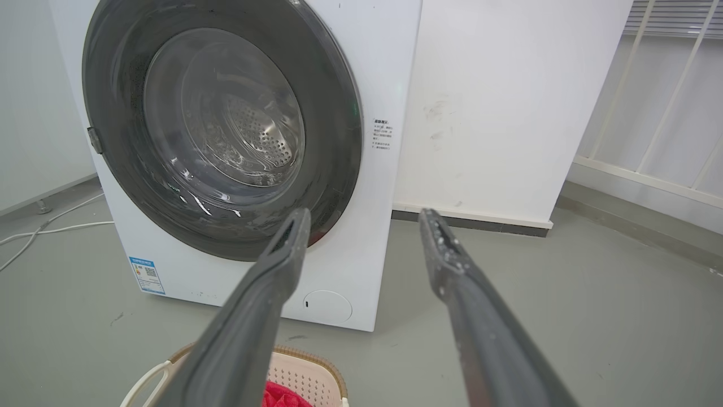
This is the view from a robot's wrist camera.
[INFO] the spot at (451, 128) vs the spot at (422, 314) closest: The spot at (422, 314).
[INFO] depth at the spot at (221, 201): 549 mm.
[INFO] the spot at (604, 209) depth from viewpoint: 1329 mm.
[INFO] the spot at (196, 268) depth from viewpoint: 654 mm.
